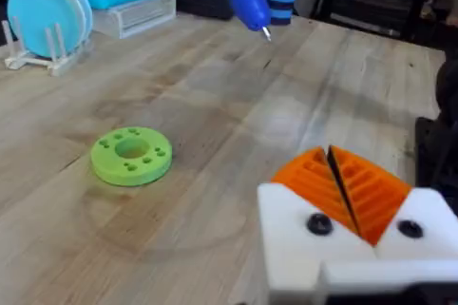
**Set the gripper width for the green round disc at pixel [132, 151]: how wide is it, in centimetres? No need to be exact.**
around 9cm

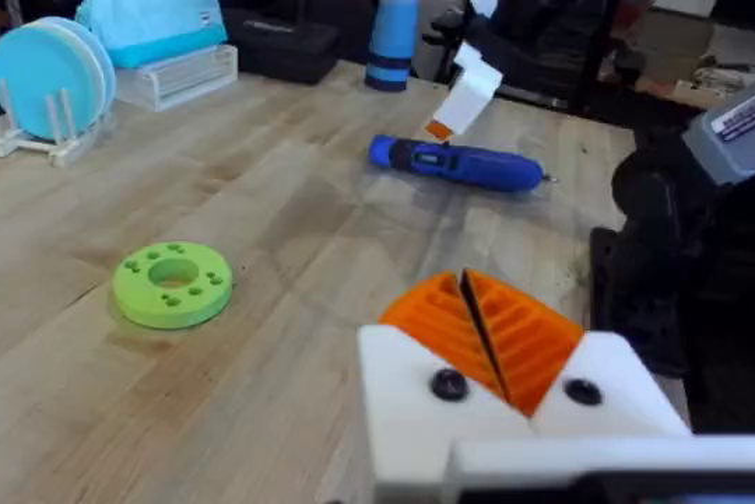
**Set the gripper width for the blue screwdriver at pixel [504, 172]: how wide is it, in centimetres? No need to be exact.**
around 4cm

